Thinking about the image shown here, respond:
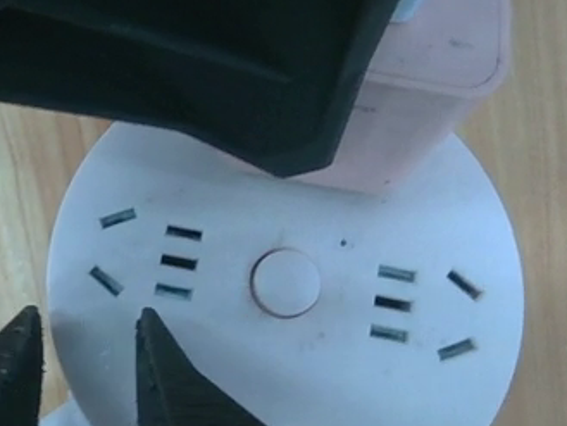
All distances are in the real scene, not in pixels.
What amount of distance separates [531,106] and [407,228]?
2.58 inches

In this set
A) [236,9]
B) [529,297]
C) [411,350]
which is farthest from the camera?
[529,297]

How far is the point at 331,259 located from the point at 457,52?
0.050 m

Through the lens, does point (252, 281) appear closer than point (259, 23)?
No

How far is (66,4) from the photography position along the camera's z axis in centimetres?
8.0

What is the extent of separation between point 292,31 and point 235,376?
80 millimetres

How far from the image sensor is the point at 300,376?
156mm

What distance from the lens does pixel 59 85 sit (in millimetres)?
102

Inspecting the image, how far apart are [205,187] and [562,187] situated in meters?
0.102

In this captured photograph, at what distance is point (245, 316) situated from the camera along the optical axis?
15.5 centimetres

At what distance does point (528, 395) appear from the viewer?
213mm

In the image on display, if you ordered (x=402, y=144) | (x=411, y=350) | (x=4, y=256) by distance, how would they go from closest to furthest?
(x=402, y=144) → (x=411, y=350) → (x=4, y=256)

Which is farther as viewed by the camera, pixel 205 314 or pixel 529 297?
pixel 529 297

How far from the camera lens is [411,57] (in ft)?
0.403

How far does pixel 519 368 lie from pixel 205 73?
0.138 metres

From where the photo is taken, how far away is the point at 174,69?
111 millimetres

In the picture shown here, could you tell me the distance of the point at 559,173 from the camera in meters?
0.209

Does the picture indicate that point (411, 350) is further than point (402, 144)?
Yes

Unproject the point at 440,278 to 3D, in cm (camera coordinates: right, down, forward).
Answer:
(3.1, 1.3, 16.1)

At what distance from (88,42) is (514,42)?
132 mm

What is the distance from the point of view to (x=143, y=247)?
0.153 meters

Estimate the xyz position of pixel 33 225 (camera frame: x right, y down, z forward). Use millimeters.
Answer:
(-65, 3, 186)

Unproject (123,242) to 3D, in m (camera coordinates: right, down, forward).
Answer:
(-0.034, 0.006, 0.152)
